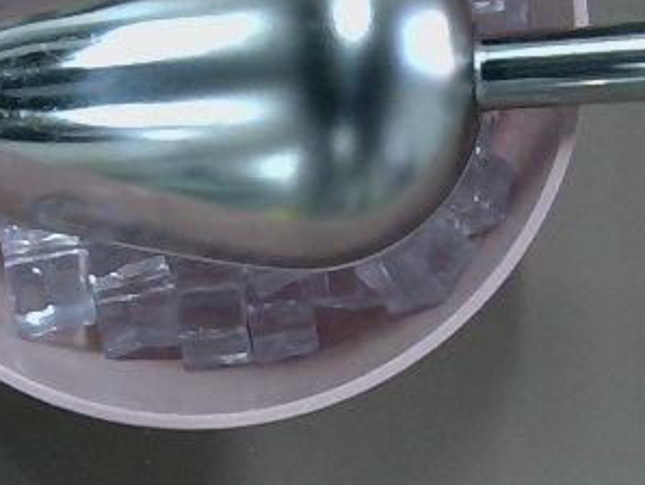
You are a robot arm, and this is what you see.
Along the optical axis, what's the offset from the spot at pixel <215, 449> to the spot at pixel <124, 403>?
about -3.6 inches
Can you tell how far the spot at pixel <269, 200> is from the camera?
about 9.8 inches
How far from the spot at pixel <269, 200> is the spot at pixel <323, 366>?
about 2.3 inches
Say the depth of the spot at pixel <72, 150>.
about 10.1 inches
